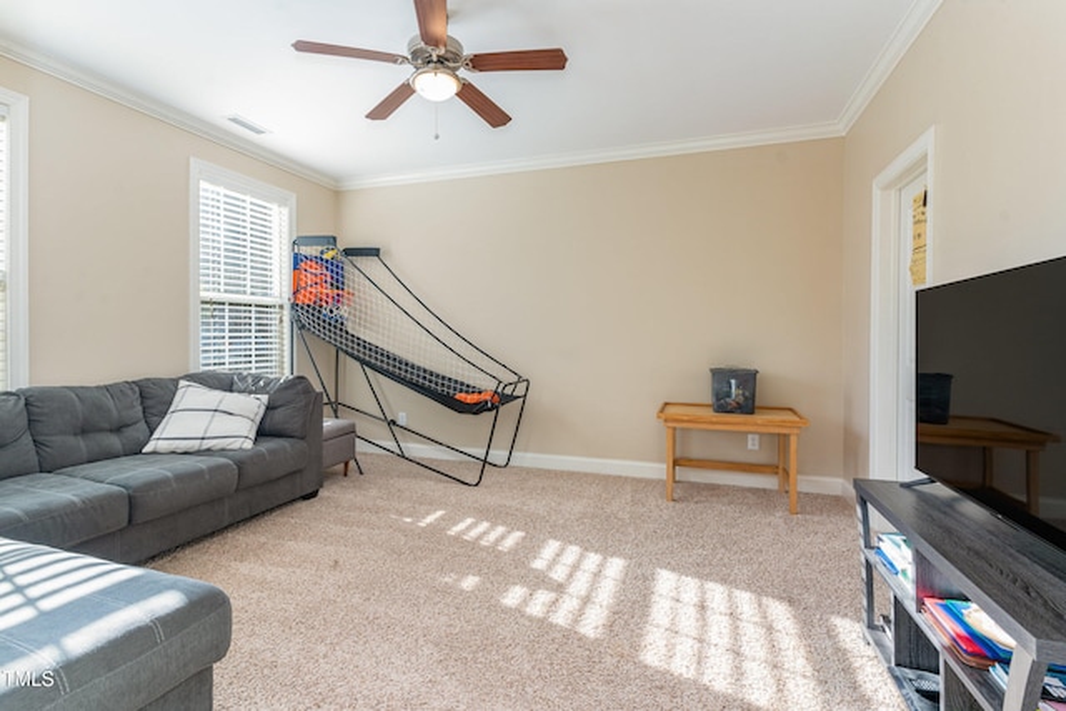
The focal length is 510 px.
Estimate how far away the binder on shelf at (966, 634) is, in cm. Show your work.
Edges: (934, 597), (999, 662)
Physical size ≈ 21.8 cm
Size in pixels = sqrt((999 - 934)^2 + (662 - 597)^2) = 92 px
Distance = focal length * physical size / size in pixels = 510 * 21.8 / 92 = 120.8 cm
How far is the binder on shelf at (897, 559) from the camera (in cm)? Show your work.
Edges: (897, 532), (901, 579)
Physical size ≈ 15.2 cm
Size in pixels = sqrt((901 - 897)^2 + (579 - 532)^2) = 47 px
Distance = focal length * physical size / size in pixels = 510 * 15.2 / 47 = 164.9 cm
